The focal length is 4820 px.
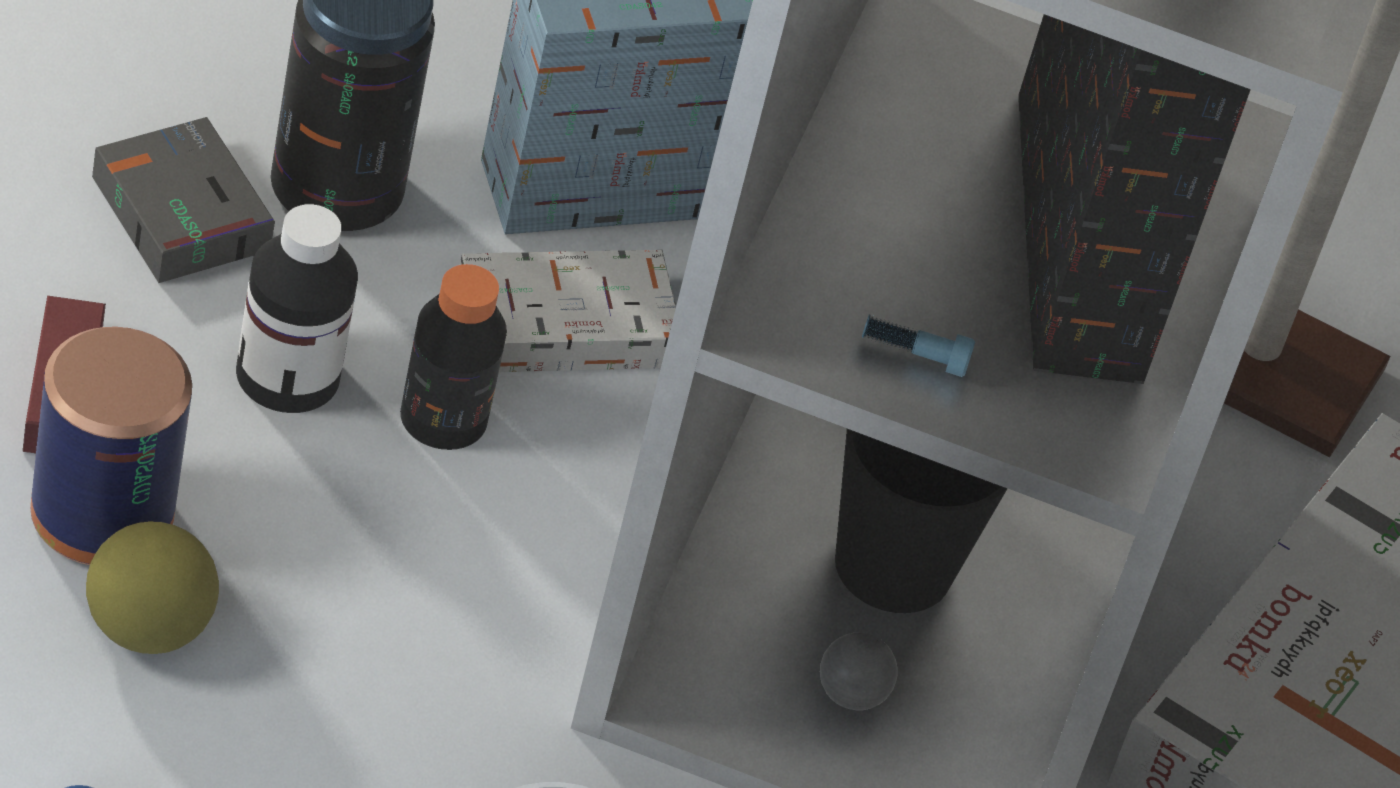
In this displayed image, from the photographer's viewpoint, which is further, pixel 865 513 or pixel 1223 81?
pixel 865 513

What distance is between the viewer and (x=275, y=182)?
8.709 feet

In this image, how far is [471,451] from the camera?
2.568m

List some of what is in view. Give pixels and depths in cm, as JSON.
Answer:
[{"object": "box", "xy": [581, 308], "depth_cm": 261.5}]

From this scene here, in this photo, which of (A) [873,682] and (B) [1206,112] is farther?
(A) [873,682]

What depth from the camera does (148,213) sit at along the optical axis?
2.607m

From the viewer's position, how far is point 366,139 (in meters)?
2.597

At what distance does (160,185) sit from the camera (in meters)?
2.622

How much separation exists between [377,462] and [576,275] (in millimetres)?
165

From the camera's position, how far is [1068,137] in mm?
2244

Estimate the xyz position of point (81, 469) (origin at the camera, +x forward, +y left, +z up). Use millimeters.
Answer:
(2415, 310, -38)

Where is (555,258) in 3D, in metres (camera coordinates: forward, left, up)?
(2.637, 0.079, 0.074)

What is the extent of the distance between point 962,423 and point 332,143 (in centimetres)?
50.9

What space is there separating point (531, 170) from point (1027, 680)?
15.76 inches

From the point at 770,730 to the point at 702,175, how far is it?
371 millimetres

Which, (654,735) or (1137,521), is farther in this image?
(654,735)

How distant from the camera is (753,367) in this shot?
2.233m

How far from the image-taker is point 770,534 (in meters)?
2.545
